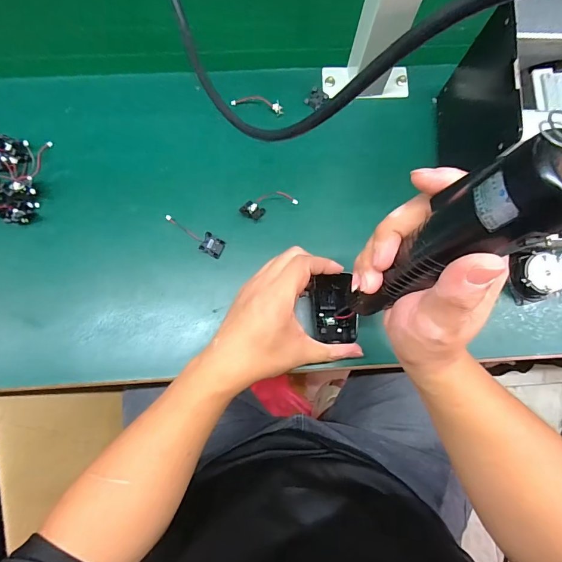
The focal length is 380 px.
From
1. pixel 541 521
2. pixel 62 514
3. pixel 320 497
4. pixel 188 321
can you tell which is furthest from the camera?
pixel 188 321

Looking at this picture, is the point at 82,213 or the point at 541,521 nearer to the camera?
the point at 541,521

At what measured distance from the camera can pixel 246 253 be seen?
41.9 cm

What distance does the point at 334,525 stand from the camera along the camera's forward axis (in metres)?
0.32

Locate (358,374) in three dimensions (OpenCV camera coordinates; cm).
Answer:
(12.3, 14.9, 60.7)

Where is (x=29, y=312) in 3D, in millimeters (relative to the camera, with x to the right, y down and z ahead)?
(-266, 33, 405)

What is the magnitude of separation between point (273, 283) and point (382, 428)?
30.5 cm

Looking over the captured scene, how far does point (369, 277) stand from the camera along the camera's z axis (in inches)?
10.17

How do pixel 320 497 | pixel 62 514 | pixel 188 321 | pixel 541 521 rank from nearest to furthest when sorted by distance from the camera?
pixel 541 521 < pixel 62 514 < pixel 320 497 < pixel 188 321

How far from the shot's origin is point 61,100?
43.2 cm

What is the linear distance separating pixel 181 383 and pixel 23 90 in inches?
14.41

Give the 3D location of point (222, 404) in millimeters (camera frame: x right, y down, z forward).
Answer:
(-53, 112, 346)

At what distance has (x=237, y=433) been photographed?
52.4 cm

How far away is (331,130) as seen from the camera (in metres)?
0.44

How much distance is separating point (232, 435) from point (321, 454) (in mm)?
132

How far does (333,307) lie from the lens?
38.5 cm

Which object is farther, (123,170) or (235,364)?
(123,170)

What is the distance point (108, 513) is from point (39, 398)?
0.28 meters

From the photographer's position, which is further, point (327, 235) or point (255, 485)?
point (327, 235)

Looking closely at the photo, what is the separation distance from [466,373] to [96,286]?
1.204ft

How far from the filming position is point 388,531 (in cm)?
31.7

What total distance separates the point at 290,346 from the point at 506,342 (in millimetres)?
243

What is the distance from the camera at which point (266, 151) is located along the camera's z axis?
433 millimetres
